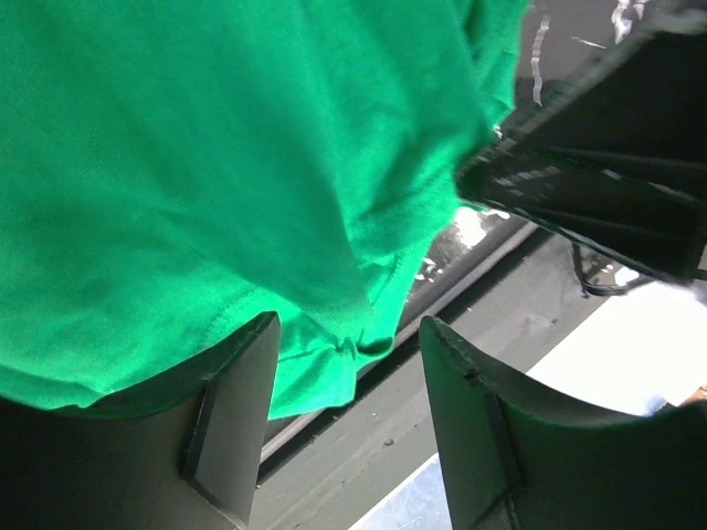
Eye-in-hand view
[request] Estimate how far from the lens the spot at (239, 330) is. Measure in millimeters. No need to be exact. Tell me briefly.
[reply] 122 mm, roughly.
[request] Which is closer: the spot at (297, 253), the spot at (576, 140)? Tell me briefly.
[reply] The spot at (576, 140), it seems.
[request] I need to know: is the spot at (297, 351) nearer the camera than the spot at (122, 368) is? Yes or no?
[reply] no
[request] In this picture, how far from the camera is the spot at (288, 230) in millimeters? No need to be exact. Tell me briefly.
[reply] Roughly 135 mm.
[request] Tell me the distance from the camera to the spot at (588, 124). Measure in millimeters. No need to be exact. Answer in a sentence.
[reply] It's 112 mm away.
